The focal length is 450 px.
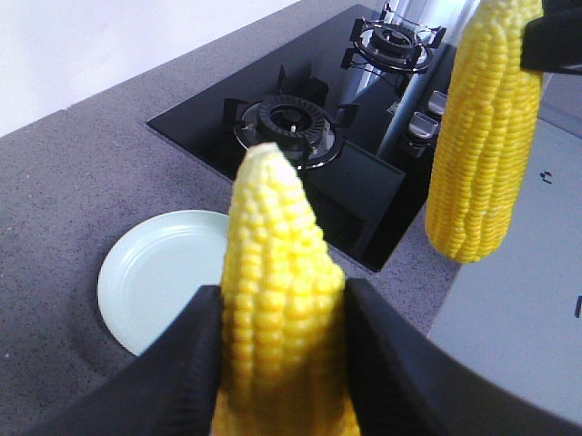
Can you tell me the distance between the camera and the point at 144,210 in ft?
1.82

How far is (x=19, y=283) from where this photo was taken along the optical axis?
0.46 meters

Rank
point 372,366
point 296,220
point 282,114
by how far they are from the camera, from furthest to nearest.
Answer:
point 282,114
point 296,220
point 372,366

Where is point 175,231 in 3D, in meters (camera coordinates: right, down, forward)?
(-0.123, 0.038, 0.529)

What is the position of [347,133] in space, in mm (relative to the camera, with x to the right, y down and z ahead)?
(112, -110, 740)

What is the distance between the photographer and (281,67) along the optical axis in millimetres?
814

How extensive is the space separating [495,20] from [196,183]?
1.508ft

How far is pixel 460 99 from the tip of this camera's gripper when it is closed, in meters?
0.14

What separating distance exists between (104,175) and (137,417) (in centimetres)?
56.2

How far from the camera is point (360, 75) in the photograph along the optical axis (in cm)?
87.7

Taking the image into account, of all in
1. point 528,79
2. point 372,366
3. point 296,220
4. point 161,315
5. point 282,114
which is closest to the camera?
point 372,366

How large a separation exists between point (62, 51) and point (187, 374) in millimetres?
630

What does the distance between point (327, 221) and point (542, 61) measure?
40.4 centimetres

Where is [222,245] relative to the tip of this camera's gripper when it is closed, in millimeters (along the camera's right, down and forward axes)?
(-69, 26, 414)

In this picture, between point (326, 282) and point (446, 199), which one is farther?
point (446, 199)

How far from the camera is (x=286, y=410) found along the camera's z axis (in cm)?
10.5

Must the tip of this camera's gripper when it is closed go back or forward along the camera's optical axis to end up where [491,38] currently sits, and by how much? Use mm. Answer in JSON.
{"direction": "forward", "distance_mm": 80}

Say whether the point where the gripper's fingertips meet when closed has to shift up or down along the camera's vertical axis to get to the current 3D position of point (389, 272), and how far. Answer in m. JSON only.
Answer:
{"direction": "down", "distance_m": 0.061}

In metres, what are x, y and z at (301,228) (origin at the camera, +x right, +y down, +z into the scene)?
(0.005, 0.007, 0.108)

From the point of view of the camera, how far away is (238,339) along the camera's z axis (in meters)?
0.10

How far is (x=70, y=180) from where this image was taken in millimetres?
564

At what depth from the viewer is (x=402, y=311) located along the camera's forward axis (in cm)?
52.3

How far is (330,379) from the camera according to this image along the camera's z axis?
4.21 inches

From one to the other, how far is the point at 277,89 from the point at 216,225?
0.32 meters

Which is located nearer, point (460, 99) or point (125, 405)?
point (125, 405)

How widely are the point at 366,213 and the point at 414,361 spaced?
1.803 ft

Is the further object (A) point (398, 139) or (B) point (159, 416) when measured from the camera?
(A) point (398, 139)
